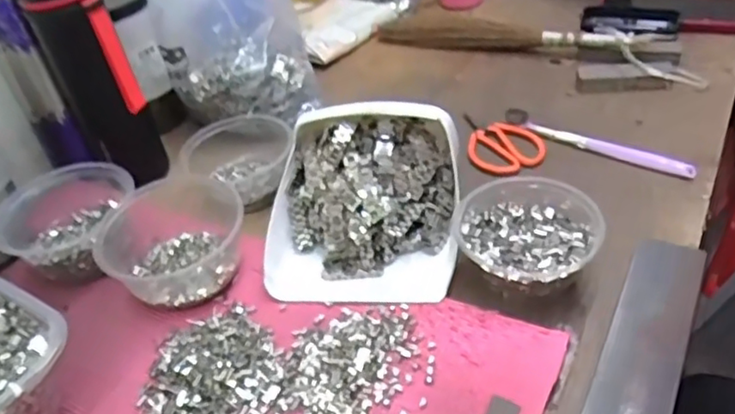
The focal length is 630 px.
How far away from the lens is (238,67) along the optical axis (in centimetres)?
63.0

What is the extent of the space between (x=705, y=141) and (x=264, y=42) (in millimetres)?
435

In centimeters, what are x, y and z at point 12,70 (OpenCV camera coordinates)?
(-33.1, -12.8, 58.8)

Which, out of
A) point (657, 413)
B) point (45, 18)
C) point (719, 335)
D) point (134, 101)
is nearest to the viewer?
point (657, 413)

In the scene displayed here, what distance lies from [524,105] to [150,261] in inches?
15.39

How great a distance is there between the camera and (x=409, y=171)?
0.510 m

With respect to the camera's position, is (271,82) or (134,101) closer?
(134,101)

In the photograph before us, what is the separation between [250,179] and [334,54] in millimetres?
258

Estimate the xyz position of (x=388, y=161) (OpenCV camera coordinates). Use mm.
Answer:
(17, -37, 513)

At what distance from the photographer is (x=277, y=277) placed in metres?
0.490

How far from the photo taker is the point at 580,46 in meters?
0.713

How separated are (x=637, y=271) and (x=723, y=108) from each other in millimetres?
250

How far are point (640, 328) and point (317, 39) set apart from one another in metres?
0.528

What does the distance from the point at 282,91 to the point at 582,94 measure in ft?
1.035

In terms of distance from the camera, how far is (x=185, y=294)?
476 millimetres

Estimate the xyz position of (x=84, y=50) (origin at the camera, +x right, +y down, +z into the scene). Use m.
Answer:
(-0.242, -0.134, 0.539)

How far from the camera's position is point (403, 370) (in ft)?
1.377

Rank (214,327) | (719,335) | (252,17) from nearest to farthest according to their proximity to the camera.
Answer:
1. (214,327)
2. (252,17)
3. (719,335)

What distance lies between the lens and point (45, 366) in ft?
1.265

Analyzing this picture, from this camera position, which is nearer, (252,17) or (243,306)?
(243,306)

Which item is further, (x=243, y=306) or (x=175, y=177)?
(x=175, y=177)

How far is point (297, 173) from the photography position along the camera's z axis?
54.0 cm

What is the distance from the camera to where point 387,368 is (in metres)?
0.422
